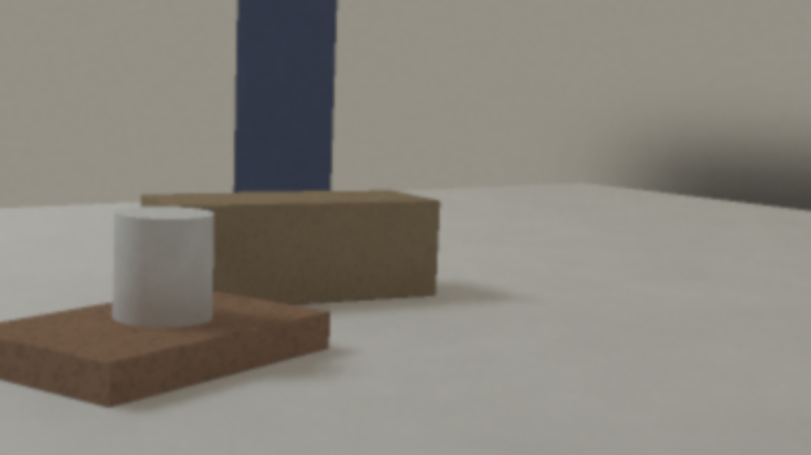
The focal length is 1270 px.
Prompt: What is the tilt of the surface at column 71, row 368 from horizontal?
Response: 89°.

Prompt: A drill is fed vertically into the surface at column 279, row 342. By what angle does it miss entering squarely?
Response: 90°.

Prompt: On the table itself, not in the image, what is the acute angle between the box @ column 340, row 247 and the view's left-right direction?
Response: 31°.

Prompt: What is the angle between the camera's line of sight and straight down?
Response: 83°.

